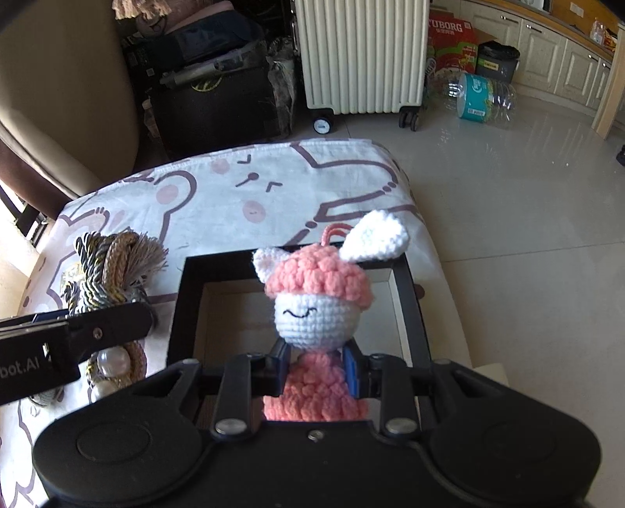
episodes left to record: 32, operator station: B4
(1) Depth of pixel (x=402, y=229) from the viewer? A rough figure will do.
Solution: 117 millimetres
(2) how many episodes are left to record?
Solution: 32 episodes
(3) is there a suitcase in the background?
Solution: Yes, a light-coloured one on wheels is standing at the back.
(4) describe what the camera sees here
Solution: A black gripper is holding a pink and white crocheted doll over an open black box on a cloth with cartoon line drawings, with a suitcase and a tiled floor behind.
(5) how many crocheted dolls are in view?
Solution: just one
